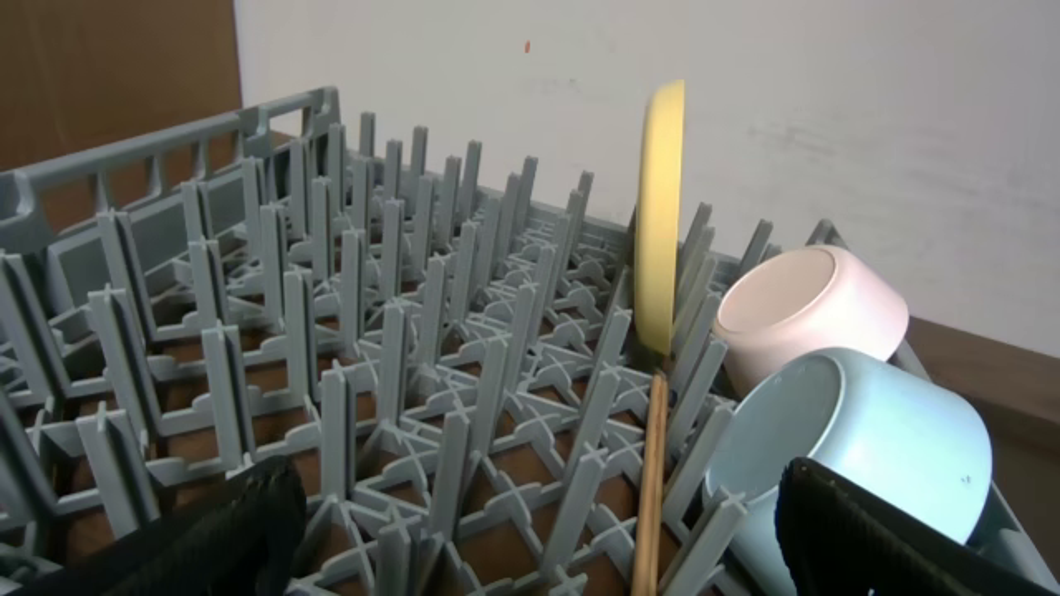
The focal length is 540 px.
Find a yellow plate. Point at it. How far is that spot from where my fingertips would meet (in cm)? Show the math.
Where the fingertips would meet: pixel (529, 490), depth ≈ 9.5 cm
Yellow plate: pixel (664, 123), depth ≈ 28.9 cm
Forward = object depth - fingertip depth = 28.9 - 9.5 = 19.4 cm
Right of the fingertips ≈ 7.1 cm
Down from the fingertips ≈ -12.9 cm
Total distance = √(forward² + right² + down²) = √(19.4² + 7.1² + (-12.9)²) = 24.4 cm
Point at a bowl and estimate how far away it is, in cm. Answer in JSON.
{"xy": [812, 303], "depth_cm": 30.7}
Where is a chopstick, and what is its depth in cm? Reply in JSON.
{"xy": [646, 563], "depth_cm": 24.0}
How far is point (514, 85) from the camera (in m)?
0.575
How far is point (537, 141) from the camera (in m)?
0.596
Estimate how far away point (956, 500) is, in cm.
18.1
